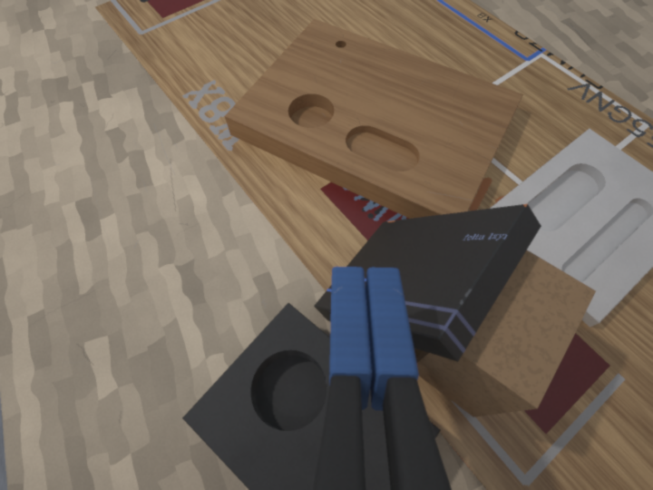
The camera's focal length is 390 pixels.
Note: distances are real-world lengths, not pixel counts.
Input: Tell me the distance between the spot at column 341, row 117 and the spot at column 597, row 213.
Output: 0.155 meters
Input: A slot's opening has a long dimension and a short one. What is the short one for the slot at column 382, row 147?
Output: 0.024 meters
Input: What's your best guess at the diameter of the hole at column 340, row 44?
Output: 0.008 meters
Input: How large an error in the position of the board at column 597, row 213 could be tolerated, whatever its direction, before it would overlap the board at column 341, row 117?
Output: 0.007 meters
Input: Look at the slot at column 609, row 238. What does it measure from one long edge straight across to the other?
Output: 0.013 meters
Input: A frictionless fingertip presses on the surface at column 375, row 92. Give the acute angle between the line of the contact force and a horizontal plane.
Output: 90 degrees
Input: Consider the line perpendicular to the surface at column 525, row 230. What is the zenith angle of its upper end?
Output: 37 degrees
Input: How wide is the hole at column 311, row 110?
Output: 0.029 meters
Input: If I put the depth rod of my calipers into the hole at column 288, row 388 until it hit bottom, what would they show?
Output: 0.013 meters
